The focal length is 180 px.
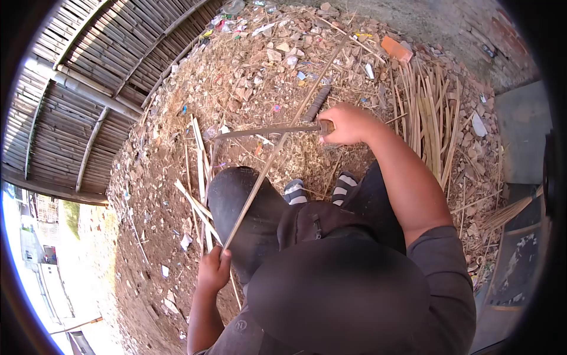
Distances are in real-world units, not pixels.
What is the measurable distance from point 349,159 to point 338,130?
0.456 metres

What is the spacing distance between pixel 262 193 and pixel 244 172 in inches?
2.68

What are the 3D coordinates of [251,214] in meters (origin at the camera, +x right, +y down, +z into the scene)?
(-0.069, 0.090, 0.411)

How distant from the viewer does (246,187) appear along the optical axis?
0.429 meters

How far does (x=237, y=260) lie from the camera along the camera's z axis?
1.378 feet

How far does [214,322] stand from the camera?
29.9 cm

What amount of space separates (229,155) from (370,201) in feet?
2.473

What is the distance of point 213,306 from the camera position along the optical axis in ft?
1.048

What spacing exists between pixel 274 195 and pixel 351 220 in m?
0.208

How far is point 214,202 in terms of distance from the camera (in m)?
0.427

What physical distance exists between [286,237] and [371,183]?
0.755ft

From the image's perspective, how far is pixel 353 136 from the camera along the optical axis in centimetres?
32.8

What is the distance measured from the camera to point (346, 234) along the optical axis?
0.254 meters

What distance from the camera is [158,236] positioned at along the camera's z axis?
0.968 meters

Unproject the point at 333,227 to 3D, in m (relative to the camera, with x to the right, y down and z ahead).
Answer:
(0.086, 0.087, 0.282)

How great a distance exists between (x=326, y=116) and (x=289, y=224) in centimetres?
23.3

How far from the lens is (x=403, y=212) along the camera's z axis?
274mm

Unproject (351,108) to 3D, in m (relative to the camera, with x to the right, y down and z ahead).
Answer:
(0.140, -0.131, 0.324)
